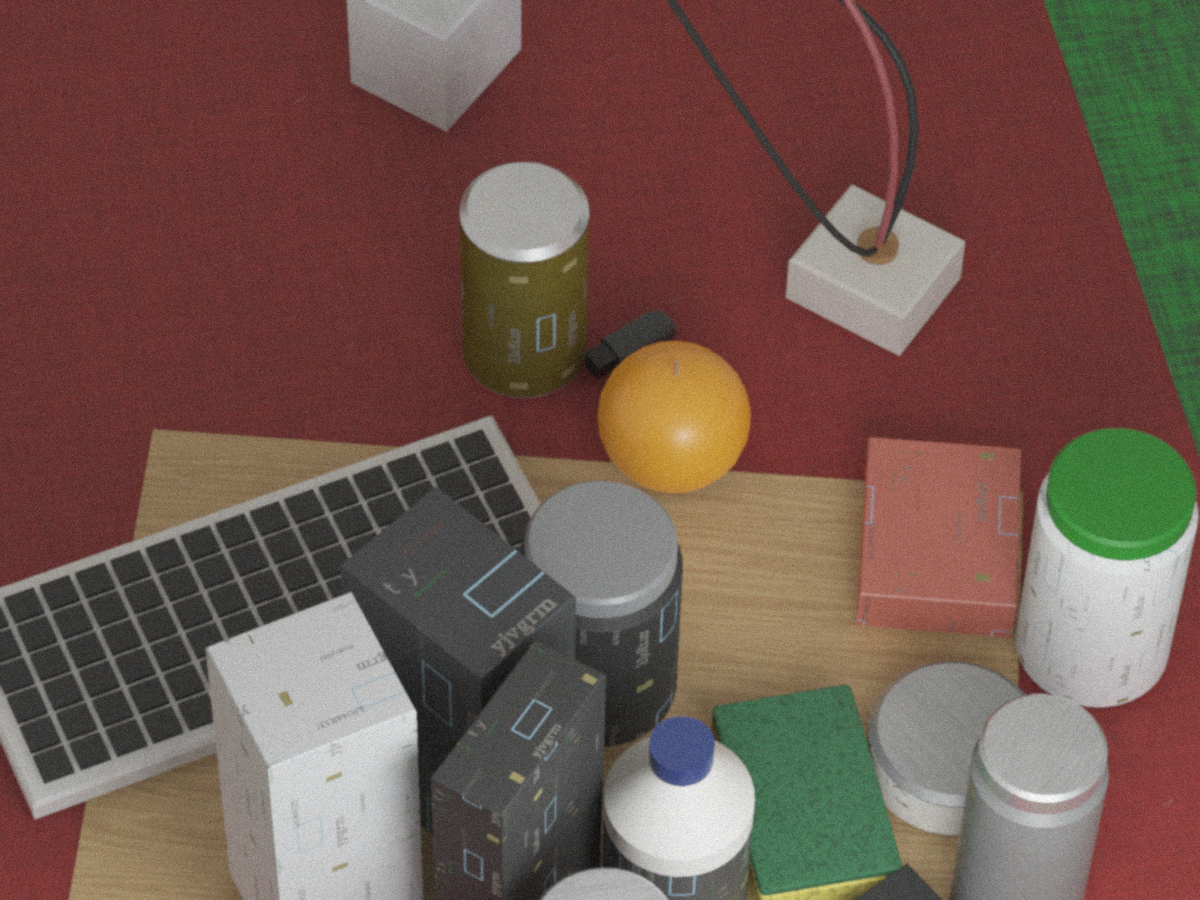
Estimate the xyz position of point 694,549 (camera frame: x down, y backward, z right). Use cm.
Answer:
(5.1, -217.6, 4.9)

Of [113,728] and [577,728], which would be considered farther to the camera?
[113,728]

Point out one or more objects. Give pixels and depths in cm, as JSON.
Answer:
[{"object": "can", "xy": [932, 739], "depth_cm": 206.7}, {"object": "jar", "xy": [1032, 803], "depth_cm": 191.2}]

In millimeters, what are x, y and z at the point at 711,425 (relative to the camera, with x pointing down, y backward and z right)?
(-12, -2148, 57)

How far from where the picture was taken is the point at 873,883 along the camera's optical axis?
2030 millimetres

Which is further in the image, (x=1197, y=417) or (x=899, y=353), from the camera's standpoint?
(x=1197, y=417)

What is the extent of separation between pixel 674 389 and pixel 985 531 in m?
0.174

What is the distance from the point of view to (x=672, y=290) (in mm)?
2279

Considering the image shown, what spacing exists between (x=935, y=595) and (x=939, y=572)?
14 millimetres

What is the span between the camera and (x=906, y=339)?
2.249 metres

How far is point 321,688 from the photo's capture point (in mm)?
1887

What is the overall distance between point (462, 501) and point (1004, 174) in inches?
14.91

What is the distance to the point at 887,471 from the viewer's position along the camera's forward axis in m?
2.172

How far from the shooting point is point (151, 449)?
7.249 ft

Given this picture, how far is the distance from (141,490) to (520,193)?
0.825ft

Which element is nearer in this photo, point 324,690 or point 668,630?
point 324,690

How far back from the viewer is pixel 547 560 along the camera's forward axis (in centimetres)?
201.5

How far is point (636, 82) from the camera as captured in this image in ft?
7.768
